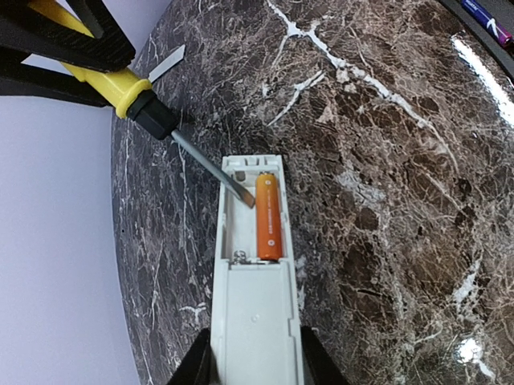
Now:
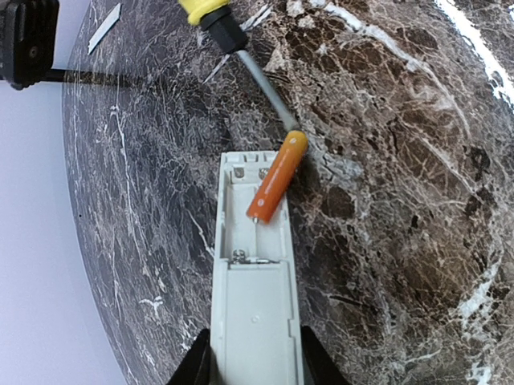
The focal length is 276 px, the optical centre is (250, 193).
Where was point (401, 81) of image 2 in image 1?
[413, 134]
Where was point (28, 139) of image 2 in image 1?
[77, 155]
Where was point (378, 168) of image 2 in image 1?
[396, 194]
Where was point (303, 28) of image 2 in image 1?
[347, 92]
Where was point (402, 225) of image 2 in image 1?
[411, 234]
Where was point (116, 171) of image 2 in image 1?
[172, 192]
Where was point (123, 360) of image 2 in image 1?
[145, 369]
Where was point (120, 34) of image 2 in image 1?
[184, 73]
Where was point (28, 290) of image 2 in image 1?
[60, 293]
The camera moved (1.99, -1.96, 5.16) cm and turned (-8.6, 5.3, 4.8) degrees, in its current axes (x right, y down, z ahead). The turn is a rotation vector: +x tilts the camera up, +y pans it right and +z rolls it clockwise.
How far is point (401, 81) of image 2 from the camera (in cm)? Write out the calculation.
Same point in image 1: (413, 134)
Lens distortion: too large to triangulate
Depth by eye ≈ 9.8 cm
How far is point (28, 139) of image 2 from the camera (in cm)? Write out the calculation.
Same point in image 1: (77, 155)
Lens distortion: too large to triangulate
Depth by eye ≈ 54.4 cm
